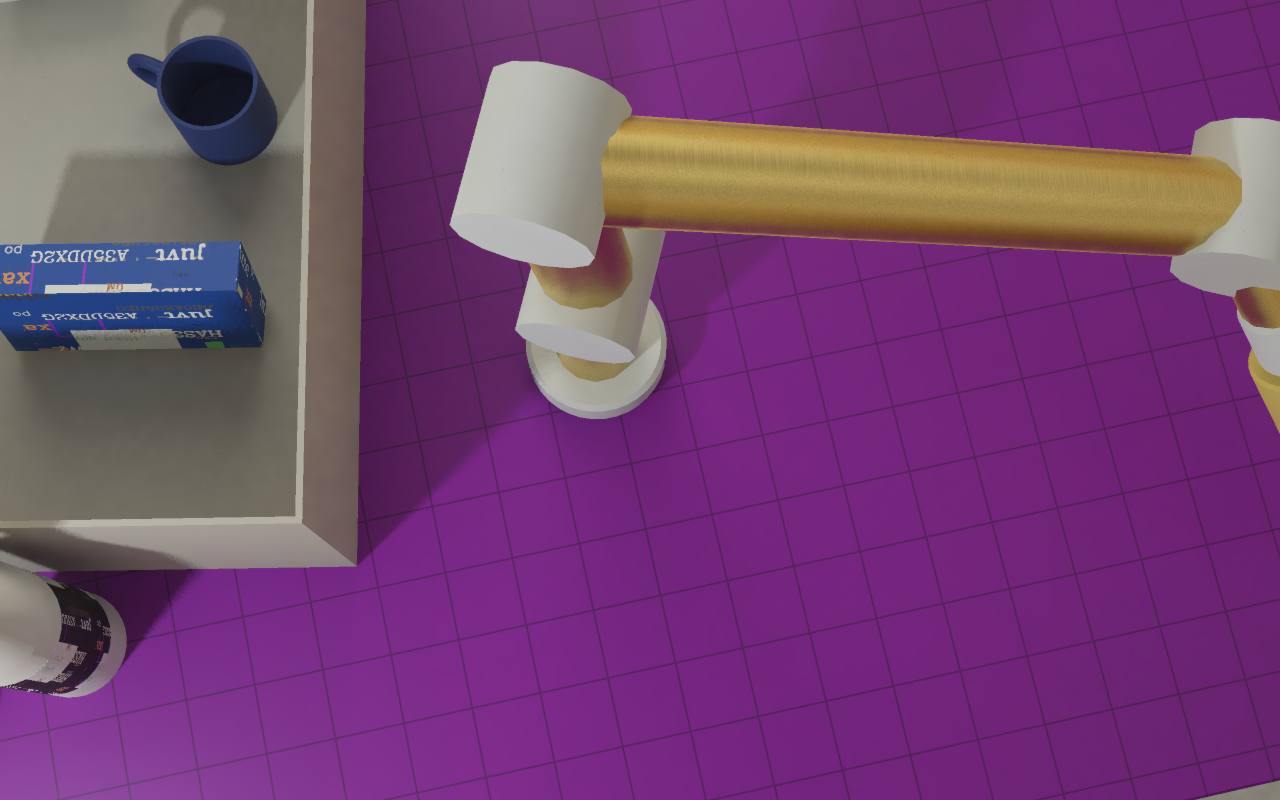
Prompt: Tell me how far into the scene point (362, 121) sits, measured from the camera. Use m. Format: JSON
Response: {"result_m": 1.37}

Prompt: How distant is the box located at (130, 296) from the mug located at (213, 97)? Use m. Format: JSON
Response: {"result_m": 0.20}

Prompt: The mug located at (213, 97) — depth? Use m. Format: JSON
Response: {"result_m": 1.37}

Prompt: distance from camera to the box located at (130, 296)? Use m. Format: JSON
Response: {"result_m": 1.25}

